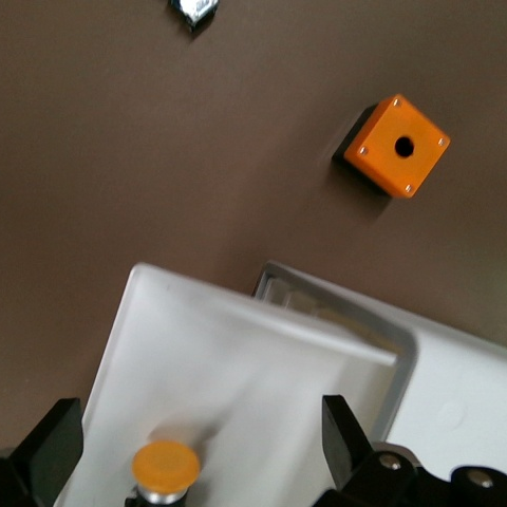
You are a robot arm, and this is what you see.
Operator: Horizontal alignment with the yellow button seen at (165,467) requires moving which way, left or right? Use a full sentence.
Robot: To center on the yellow button seen at (165,467), the arm must translate left.
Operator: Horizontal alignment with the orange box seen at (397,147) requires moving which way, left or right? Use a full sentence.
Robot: To center on the orange box seen at (397,147), the arm must translate right.
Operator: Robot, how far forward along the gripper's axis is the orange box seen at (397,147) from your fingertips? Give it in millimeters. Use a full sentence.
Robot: The gripper's remaining advance to be level with the orange box seen at (397,147) is 271 millimeters.
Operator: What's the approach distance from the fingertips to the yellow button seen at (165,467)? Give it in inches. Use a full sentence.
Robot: The fingertips would draw even with the yellow button seen at (165,467) after a forward move of 2.4 inches.
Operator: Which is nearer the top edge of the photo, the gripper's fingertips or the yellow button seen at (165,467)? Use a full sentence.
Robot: The gripper's fingertips are closer to the top edge than the yellow button seen at (165,467).
